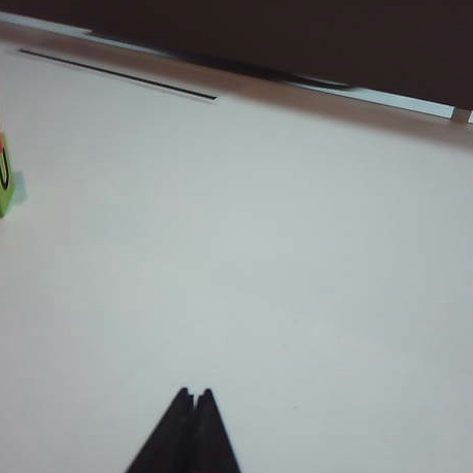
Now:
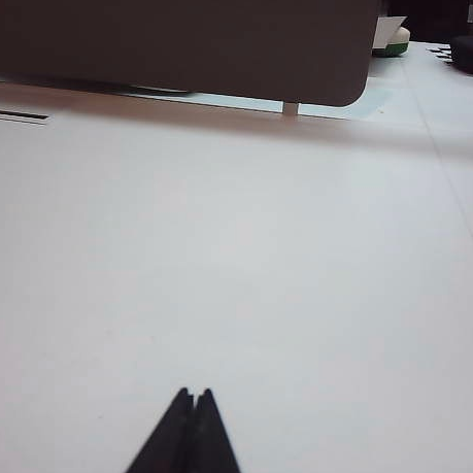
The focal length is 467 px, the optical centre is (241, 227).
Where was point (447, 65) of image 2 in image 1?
out of view
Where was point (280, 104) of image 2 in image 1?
[450, 109]
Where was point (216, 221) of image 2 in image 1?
[391, 225]
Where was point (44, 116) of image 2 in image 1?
[212, 97]
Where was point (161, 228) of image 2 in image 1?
[334, 223]
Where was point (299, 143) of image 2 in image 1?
[472, 154]
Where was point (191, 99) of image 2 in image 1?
[355, 94]
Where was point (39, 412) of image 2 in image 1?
[239, 385]
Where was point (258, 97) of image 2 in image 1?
[426, 99]
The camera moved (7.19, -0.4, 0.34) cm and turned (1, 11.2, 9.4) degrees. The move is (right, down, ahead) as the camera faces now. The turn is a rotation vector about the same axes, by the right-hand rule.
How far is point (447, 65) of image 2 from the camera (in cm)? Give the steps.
In image 1: out of view, so can't triangulate
Depth by eye ≈ 107.7 cm
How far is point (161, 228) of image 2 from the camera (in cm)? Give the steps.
In image 1: (334, 223)
Lens distortion: small
Corrected for the turn = (334, 223) rotated by (-1, -11.2, -9.4) degrees = (241, 224)
Disparity in x = 241 - 161 = 80 px
Pixels from centre = 241 - 241 = 0 px
Depth = (focal length · move right - pixels from centre · move ahead) / disparity = (467 · 7.19 - 0 · 0.34) / 80 = (3357.73 - 0) / 80 = 3357.73 / 80 = 42.0 cm
